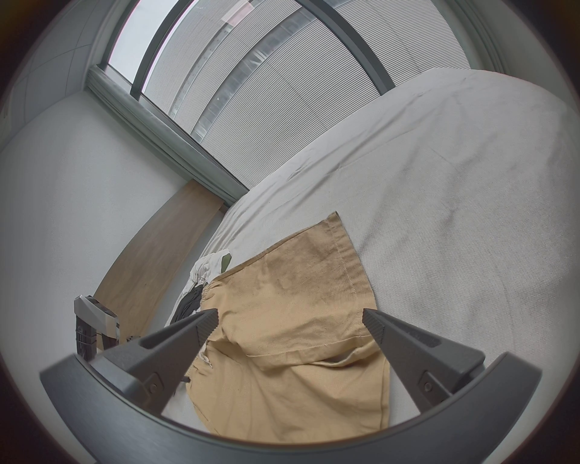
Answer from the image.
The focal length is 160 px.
the spot at pixel (198,197) distance to camera	1277 mm
the spot at pixel (381,191) camera range	248 mm
line length the spot at pixel (386,247) to the spot at pixel (298,175)	510 mm
